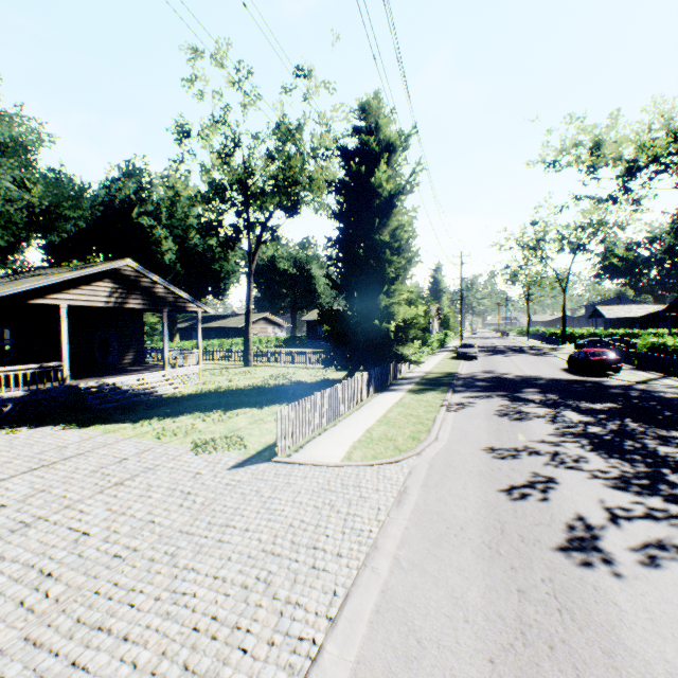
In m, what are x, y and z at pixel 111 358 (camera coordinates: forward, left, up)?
(24.19, 16.21, -1.40)

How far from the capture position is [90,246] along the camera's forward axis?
44.2 meters

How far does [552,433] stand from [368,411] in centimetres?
614

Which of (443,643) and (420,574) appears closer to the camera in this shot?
(443,643)

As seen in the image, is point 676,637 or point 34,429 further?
point 34,429

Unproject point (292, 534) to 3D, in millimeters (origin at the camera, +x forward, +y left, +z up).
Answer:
(5508, 749, -3176)

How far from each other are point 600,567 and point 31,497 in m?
10.2

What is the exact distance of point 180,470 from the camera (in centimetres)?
817

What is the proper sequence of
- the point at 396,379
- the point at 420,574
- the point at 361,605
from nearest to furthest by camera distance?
1. the point at 361,605
2. the point at 420,574
3. the point at 396,379

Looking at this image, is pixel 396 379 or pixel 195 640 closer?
pixel 195 640

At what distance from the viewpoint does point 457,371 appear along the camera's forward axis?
2439 centimetres

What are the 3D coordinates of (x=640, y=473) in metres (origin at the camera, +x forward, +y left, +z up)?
(7.76, -6.90, -3.07)

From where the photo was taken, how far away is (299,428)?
9859mm

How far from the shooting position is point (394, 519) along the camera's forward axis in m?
5.95

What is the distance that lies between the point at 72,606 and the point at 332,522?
3.60 meters

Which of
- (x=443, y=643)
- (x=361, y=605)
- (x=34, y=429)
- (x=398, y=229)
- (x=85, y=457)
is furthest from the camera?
(x=398, y=229)

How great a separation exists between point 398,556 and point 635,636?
8.82 ft

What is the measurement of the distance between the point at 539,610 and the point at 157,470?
26.1 ft

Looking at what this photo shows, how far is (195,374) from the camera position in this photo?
68.5 ft

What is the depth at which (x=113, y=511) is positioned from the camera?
640cm

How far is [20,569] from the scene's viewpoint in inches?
192

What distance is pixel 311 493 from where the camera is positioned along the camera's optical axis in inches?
271

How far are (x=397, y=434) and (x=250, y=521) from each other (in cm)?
556
